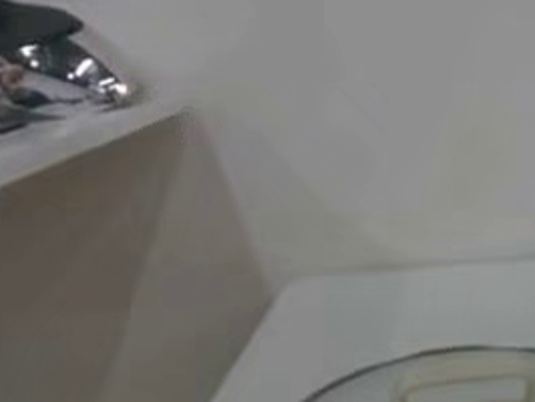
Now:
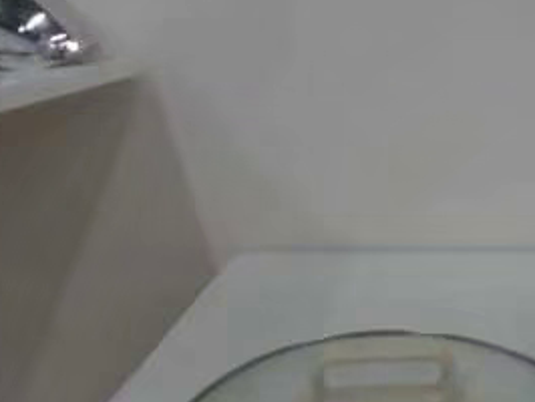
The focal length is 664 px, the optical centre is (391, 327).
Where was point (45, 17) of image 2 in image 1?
[92, 62]
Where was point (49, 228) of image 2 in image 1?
[105, 268]
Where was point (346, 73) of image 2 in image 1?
[391, 90]
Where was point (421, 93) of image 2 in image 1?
[467, 103]
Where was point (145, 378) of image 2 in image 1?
out of view
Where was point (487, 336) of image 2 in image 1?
out of view
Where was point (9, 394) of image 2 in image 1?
out of view
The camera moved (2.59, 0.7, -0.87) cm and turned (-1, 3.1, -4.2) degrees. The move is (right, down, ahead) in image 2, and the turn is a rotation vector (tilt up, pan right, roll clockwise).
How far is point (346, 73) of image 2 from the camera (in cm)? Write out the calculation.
In image 1: (391, 90)
Lens distortion: small
Without the rotation = (391, 90) rotated by (1, -3.1, 4.2) degrees = (373, 76)
Shift in x = 373 - 346 = 27 px
Pixels from centre = 373 - 391 = -18 px
Depth = (focal length * move right - pixels from centre * move ahead) / shift = (664 * 2.59 - (-18) * (-0.87)) / 27 = (1719.76 - 15.66) / 27 = 1704.1 / 27 = 63.1 cm
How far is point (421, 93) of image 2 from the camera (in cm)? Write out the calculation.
In image 1: (467, 103)
Lens distortion: small
Without the rotation = (467, 103) rotated by (1, -3.1, 4.2) degrees = (448, 96)
Shift in x = 448 - 421 = 27 px
Pixels from centre = 448 - 391 = 57 px
Depth = (focal length * move right - pixels from centre * move ahead) / shift = (664 * 2.59 - 57 * (-0.87)) / 27 = (1719.76 - (-49.59)) / 27 = 1769.35 / 27 = 65.5 cm
